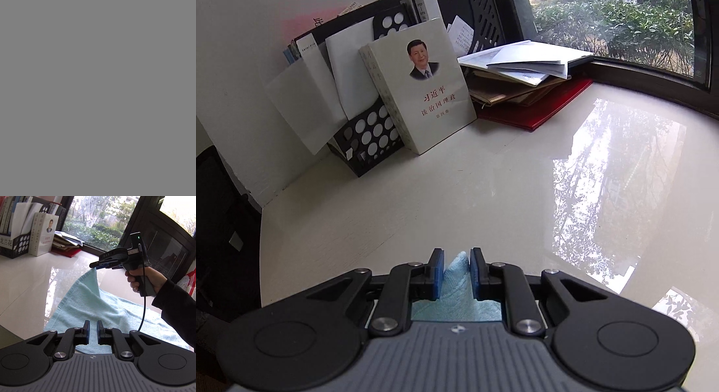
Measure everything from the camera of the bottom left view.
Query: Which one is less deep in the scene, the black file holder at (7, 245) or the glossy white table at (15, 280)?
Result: the glossy white table
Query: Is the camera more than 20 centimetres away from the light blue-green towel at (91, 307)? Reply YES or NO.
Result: YES
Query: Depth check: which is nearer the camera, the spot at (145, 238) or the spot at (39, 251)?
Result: the spot at (39, 251)
